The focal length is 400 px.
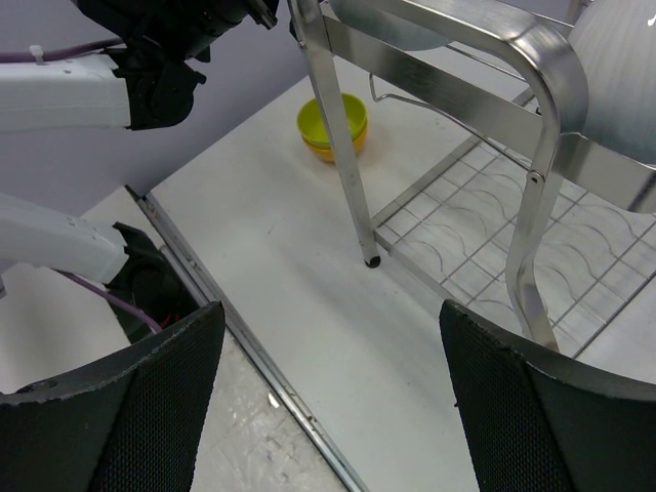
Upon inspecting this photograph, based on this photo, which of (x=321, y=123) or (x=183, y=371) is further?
(x=321, y=123)

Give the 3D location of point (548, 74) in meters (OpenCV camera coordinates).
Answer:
(0.081, -0.068, 0.153)

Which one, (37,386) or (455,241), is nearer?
(37,386)

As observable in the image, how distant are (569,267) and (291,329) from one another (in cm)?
36.1

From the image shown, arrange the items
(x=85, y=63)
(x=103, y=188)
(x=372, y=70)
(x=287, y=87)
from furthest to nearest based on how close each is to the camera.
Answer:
(x=287, y=87) → (x=103, y=188) → (x=85, y=63) → (x=372, y=70)

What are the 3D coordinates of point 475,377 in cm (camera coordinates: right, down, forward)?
(3.9, 3.5, 11.4)

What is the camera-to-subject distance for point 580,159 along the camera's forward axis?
18.7cm

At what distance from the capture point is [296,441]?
48.3cm

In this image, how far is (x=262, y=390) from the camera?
52.3cm

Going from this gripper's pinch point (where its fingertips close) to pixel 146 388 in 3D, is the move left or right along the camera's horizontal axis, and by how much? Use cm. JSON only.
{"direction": "left", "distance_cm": 4.1}

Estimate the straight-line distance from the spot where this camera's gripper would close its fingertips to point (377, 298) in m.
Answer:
0.415

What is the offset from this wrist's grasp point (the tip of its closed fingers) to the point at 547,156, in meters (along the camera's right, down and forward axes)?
(0.095, -0.060, 0.027)

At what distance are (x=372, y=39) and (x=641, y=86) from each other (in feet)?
0.508

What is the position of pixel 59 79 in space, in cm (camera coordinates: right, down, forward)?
(-23.7, -14.8, 34.2)

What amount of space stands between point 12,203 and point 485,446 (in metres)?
0.475

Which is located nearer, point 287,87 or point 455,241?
point 455,241

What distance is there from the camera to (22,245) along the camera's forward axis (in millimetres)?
403

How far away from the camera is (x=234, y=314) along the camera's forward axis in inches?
23.39

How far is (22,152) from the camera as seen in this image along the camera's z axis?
631mm

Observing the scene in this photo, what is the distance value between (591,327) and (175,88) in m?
0.504

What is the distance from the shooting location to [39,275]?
2.332 ft

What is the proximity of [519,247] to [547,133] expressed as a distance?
9.0cm

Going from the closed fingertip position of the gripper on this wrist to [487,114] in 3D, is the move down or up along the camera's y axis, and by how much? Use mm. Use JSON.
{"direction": "up", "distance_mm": 92}

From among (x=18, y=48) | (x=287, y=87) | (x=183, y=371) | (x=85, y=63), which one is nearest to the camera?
(x=183, y=371)

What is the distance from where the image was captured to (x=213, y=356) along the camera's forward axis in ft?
0.445

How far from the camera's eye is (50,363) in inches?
24.30

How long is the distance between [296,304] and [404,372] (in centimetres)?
17.8
